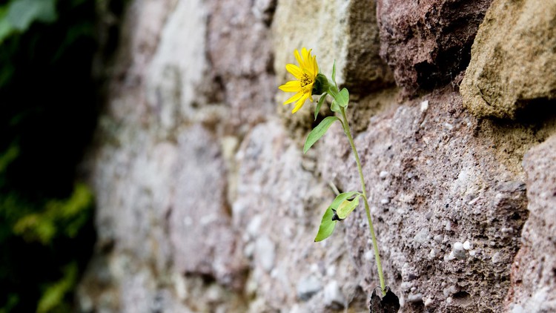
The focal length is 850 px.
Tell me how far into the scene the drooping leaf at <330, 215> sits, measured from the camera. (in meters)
0.939 m
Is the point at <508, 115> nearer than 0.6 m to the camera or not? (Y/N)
N
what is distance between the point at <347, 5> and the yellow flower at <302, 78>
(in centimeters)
15.3 cm
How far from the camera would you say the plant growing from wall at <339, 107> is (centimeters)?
93.6 cm
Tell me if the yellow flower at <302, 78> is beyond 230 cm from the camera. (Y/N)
N
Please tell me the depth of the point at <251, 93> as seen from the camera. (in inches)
52.3 in
